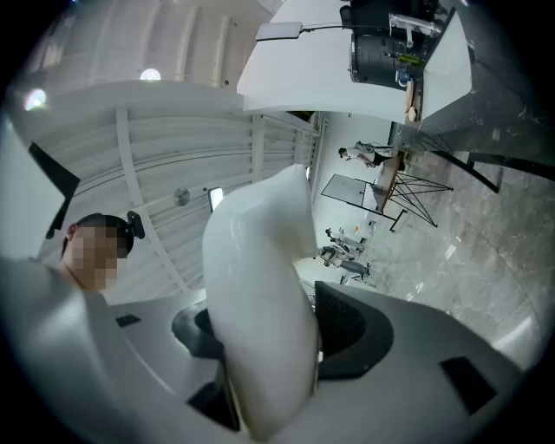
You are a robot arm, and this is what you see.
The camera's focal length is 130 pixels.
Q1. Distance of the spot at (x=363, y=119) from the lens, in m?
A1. 3.347 metres.

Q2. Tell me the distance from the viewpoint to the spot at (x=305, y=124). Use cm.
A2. 309.1 centimetres.

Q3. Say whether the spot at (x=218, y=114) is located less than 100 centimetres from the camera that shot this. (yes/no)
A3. No.

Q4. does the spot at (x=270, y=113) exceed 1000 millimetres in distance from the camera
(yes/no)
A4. Yes.

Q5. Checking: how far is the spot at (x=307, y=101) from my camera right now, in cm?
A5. 109.2 centimetres.

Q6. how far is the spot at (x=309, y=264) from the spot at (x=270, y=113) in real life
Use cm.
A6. 617.5 centimetres.

